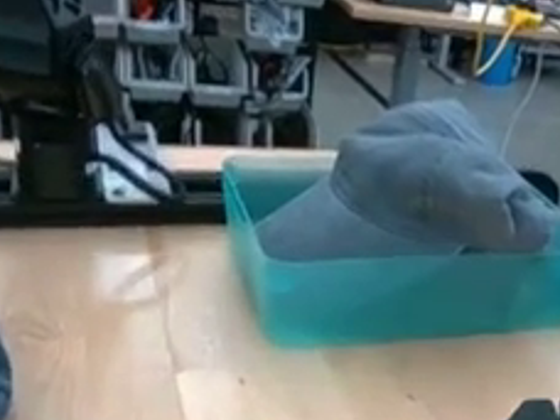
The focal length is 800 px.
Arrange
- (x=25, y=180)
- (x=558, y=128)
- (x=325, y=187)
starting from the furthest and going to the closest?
(x=558, y=128) > (x=25, y=180) > (x=325, y=187)

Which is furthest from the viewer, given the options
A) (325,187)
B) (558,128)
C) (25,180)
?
(558,128)

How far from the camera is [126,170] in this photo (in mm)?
709

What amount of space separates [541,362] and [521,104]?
386.7cm

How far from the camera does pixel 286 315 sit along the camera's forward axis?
0.520m

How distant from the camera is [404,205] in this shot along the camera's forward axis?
0.523m

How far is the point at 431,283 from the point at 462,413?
0.095 meters

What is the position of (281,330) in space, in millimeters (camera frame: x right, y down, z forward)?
(2, 79, 526)

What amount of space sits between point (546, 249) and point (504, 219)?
0.053m

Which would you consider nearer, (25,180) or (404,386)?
(404,386)

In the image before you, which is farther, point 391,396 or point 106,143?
point 106,143

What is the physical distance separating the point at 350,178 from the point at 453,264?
0.309 feet

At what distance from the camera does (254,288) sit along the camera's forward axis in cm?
54.8

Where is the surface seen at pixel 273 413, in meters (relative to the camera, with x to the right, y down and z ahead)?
(-0.003, 0.119, 0.466)

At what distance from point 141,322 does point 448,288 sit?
0.205 meters

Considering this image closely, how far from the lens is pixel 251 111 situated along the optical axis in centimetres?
234.7

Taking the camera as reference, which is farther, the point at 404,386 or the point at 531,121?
the point at 531,121

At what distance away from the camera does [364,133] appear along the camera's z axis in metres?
0.580

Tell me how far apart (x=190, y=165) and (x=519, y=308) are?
363 millimetres

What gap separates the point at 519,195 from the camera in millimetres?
507

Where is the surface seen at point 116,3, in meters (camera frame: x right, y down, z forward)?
(-0.401, -0.530, 2.288)

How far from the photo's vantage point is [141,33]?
7.453 feet

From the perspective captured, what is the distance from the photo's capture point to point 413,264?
0.516 m
